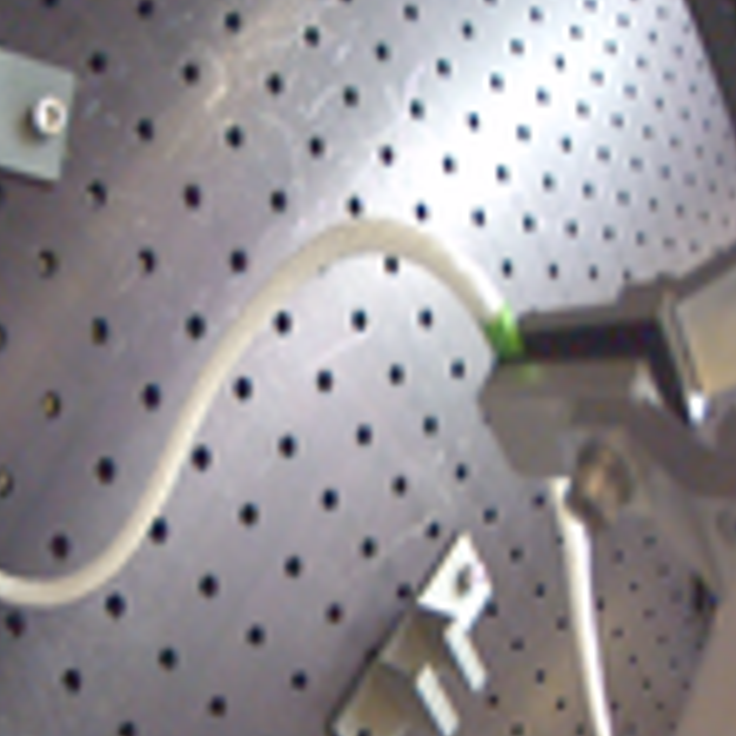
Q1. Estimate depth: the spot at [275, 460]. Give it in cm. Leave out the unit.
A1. 25.8

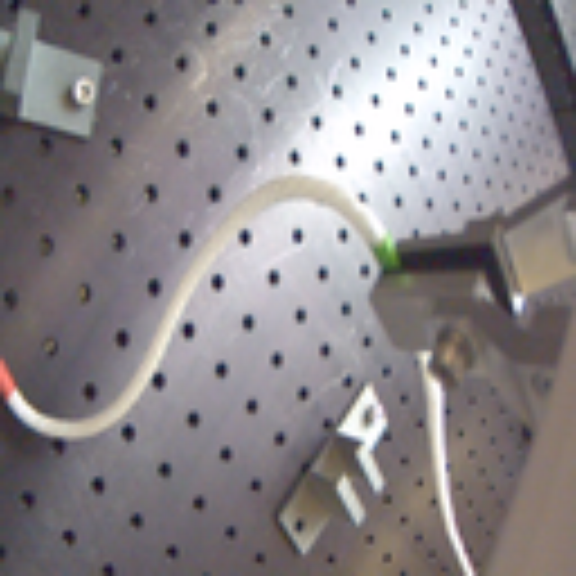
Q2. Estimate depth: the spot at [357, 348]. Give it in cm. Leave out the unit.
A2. 30.3

